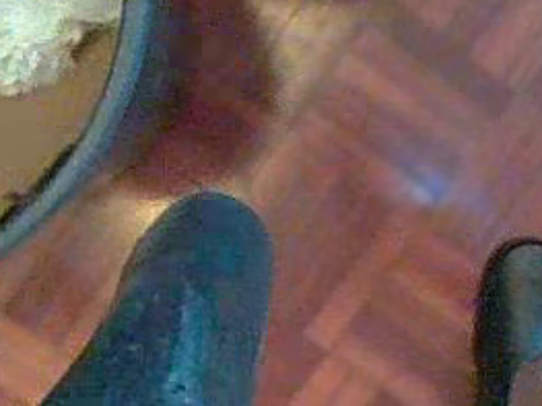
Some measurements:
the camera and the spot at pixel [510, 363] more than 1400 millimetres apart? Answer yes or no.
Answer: no
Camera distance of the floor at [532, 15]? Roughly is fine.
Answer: The floor at [532, 15] sits about 624 millimetres away.
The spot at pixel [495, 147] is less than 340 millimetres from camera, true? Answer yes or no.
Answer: no
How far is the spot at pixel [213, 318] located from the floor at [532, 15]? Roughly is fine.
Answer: About 607 millimetres.
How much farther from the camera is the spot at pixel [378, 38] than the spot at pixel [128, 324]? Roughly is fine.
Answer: I'd say 561 millimetres.
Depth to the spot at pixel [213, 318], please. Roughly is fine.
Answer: Somewhere near 75 millimetres.
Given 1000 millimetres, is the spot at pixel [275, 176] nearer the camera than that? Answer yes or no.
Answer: yes
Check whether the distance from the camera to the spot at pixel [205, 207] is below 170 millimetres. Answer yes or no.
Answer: yes
